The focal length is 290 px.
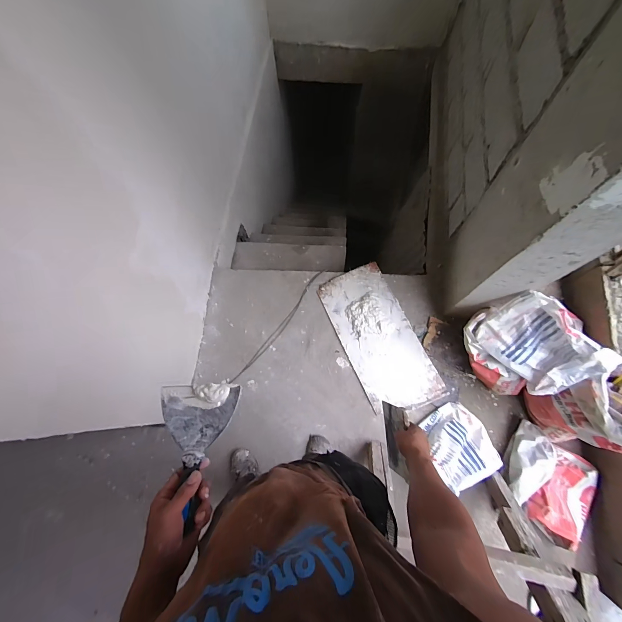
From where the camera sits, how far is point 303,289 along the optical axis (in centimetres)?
160.4

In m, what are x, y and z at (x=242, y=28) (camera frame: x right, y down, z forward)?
(-0.418, -1.739, 1.789)

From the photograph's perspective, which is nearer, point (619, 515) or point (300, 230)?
point (619, 515)

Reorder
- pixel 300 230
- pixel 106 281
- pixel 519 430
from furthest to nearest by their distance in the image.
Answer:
pixel 300 230
pixel 519 430
pixel 106 281

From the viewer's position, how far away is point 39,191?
0.709 metres

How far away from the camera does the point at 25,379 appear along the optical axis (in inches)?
27.10

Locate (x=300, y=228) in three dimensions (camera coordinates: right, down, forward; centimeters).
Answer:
(-9.4, -71.7, 254.3)

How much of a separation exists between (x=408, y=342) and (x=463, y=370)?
0.293 metres

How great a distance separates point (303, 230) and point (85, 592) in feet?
8.349

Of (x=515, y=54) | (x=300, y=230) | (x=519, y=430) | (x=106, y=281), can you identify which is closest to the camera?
(x=106, y=281)

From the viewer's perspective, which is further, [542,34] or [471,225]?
[471,225]

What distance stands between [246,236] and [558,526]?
2.286 m

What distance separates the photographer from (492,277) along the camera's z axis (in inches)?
42.30

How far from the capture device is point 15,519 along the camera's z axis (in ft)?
4.848

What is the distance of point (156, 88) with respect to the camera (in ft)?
3.754

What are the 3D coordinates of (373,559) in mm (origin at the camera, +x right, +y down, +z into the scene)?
(58, 230, 270)

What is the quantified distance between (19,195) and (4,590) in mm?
1817

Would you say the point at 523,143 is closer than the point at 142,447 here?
Yes

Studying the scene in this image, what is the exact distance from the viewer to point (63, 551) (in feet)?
4.757

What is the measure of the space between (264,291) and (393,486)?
1.075m

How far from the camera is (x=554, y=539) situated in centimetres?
118.6

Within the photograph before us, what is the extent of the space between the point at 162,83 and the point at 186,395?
1.329m

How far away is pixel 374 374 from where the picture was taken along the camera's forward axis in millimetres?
1460
